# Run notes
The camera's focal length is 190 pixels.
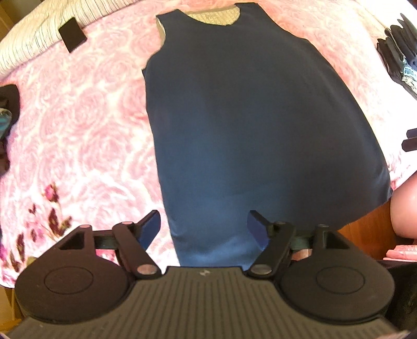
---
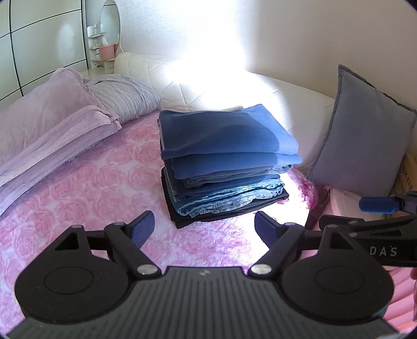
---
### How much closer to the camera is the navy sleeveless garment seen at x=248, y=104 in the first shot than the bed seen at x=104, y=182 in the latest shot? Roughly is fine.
27 centimeters

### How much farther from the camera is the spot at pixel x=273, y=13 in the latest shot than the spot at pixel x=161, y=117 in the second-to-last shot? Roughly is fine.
26 centimeters

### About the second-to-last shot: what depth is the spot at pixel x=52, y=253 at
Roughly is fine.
6 centimeters

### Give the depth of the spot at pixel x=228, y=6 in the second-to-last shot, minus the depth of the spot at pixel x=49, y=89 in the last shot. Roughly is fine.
-10 centimeters

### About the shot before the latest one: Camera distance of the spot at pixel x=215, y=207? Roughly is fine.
29 centimeters

